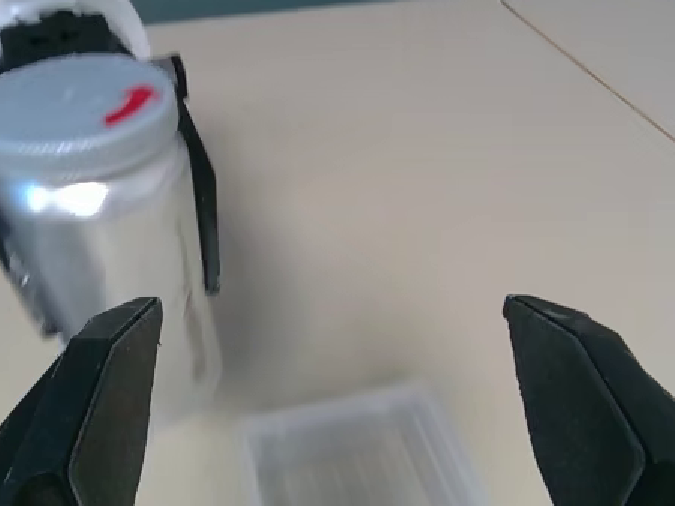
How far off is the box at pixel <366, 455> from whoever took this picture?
It's 12.2 in away.
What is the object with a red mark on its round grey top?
A jar or bottle
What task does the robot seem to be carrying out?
Handling a lidded container
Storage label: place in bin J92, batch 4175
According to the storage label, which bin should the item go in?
The item should go in bin J92.
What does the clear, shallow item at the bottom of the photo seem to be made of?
It seems to be made of clear plastic.
